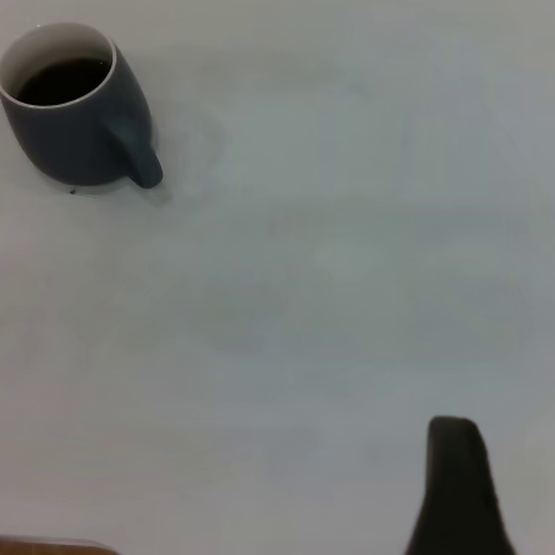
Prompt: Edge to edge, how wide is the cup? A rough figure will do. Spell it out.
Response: four inches

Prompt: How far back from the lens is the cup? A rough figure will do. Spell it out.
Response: twenty inches

